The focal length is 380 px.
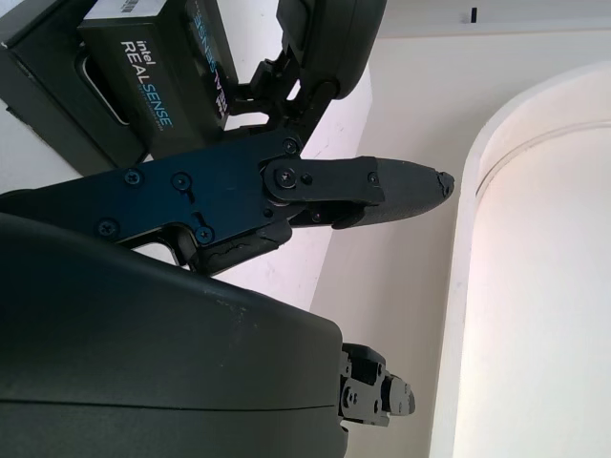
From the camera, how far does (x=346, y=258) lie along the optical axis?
0.94m

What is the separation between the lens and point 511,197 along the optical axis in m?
0.94

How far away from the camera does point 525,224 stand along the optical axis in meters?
0.89

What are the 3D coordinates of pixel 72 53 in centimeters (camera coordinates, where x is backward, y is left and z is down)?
(-19.2, 12.5, -9.1)

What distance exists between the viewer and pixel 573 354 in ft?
2.36

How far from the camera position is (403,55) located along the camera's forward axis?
48.31 inches

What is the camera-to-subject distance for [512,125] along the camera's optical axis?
919mm

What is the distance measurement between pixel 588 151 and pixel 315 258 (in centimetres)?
74.6

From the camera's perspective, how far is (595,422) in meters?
0.66

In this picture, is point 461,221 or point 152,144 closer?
point 152,144

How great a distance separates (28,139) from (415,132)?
98.7cm

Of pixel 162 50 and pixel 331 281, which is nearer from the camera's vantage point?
pixel 162 50

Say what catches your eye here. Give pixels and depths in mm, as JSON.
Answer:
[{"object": "lid", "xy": [143, 76], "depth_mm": 204}]

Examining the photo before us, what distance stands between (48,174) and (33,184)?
0.01 metres

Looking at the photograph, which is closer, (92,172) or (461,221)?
(92,172)

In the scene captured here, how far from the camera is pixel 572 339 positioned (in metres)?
0.73

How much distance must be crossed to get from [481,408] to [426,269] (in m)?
0.30

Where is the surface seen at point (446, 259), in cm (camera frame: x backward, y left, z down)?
(-86.7, -30.7, 6.7)
